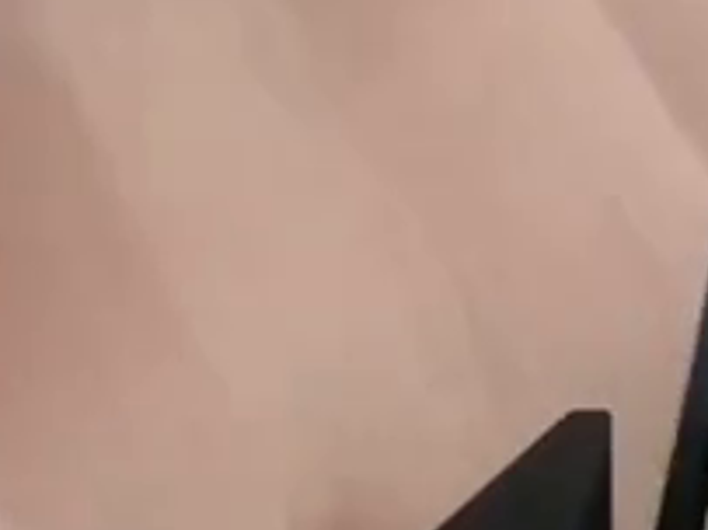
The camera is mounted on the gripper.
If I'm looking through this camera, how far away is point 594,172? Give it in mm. 193 millimeters.
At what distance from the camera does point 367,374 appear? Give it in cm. 20.1 centimeters.
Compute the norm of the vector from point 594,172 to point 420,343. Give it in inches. 1.7 inches.
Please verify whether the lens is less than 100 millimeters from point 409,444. No.
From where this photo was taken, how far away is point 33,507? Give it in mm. 219 millimeters.
